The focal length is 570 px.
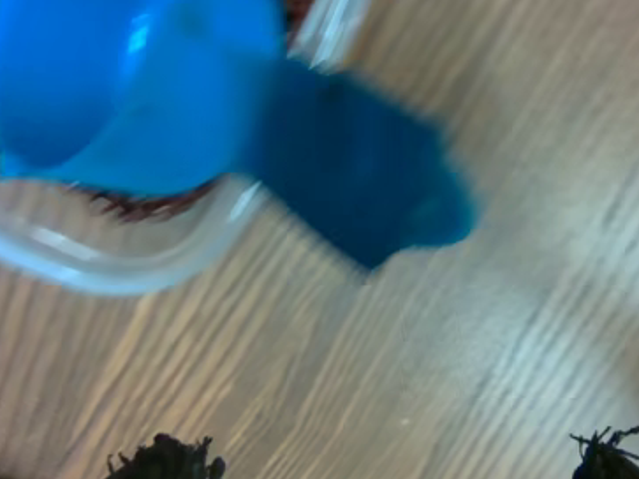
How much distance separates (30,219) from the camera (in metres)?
0.20

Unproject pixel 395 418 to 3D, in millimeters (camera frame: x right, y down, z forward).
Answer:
(39, 92, 287)

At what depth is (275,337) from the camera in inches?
10.72

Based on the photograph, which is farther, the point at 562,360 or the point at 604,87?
the point at 562,360

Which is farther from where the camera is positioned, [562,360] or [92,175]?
[562,360]

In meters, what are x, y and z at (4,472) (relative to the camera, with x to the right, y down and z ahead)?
(-0.150, 0.113, 0.291)

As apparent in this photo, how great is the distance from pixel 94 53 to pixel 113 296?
11.0 cm

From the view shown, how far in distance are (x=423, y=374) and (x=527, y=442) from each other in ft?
0.25

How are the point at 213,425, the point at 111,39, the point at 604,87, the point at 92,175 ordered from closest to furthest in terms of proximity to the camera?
1. the point at 92,175
2. the point at 111,39
3. the point at 604,87
4. the point at 213,425

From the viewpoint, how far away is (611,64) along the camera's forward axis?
23.5 cm

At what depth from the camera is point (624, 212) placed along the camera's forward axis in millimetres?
255

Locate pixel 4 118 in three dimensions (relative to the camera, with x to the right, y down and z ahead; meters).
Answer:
(-0.090, -0.035, 0.178)

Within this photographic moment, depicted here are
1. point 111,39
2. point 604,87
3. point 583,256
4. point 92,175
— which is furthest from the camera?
point 583,256

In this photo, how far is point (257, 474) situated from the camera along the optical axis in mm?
295

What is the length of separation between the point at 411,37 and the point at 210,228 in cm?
11.6

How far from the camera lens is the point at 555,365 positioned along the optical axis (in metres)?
0.28

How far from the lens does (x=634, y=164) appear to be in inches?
9.78

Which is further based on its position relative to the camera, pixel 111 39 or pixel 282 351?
pixel 282 351

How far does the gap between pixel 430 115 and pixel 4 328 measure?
0.21 meters

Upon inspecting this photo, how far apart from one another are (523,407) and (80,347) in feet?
0.72

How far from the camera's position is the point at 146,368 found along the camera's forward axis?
0.28 m

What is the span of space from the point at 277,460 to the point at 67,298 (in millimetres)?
127

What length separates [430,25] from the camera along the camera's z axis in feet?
0.76
